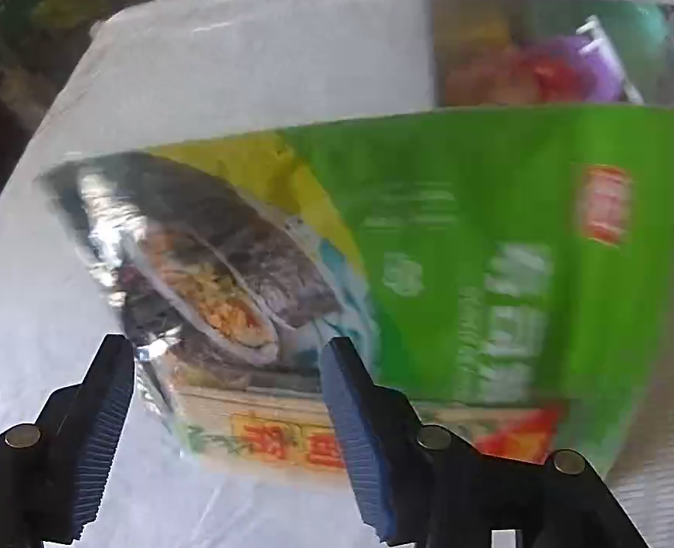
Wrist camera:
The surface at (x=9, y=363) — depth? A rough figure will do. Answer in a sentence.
The depth of the surface at (x=9, y=363) is 37cm.
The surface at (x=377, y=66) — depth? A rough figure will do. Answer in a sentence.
The depth of the surface at (x=377, y=66) is 44cm.
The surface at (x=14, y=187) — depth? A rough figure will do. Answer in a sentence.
The depth of the surface at (x=14, y=187) is 50cm.
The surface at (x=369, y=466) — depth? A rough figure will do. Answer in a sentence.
The depth of the surface at (x=369, y=466) is 9cm.
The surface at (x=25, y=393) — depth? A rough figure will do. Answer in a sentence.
The depth of the surface at (x=25, y=393) is 35cm.
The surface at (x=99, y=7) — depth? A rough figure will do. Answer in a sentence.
The depth of the surface at (x=99, y=7) is 118cm.
